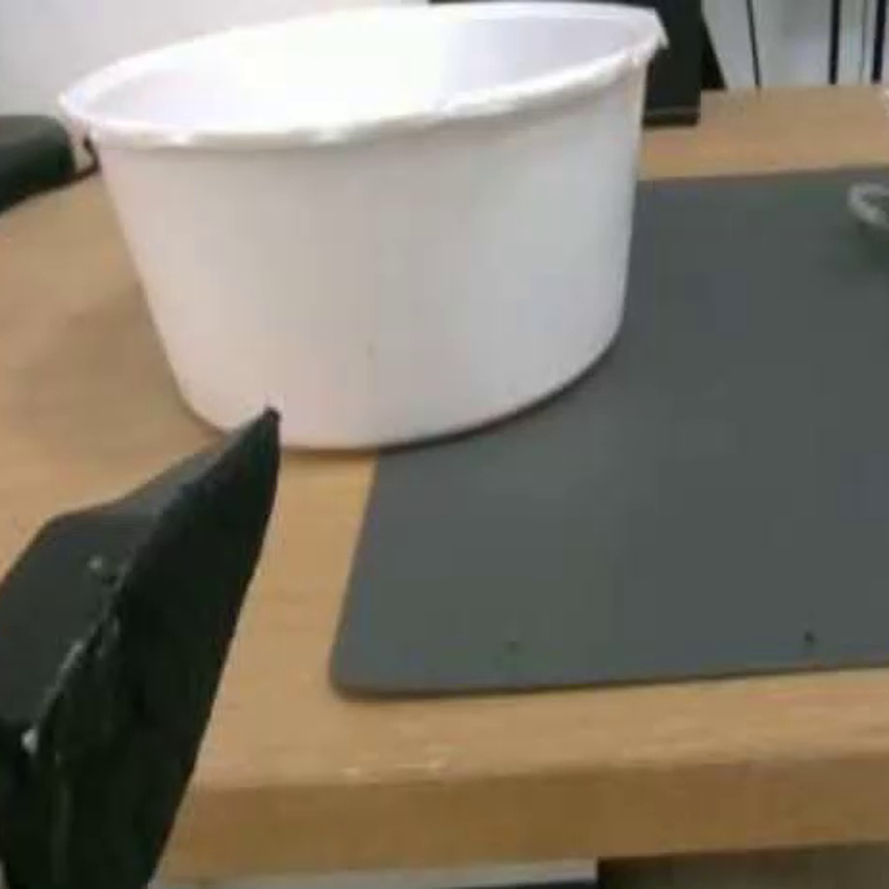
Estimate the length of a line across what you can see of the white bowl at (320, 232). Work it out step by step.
True size: about 18.1 cm
Endpoints: (129, 254), (635, 198)
Apparent size = sqrt((635 - 129)^2 + (254 - 198)^2) = 509 px
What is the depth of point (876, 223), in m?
0.489
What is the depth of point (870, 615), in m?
0.245
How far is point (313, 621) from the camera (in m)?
0.257
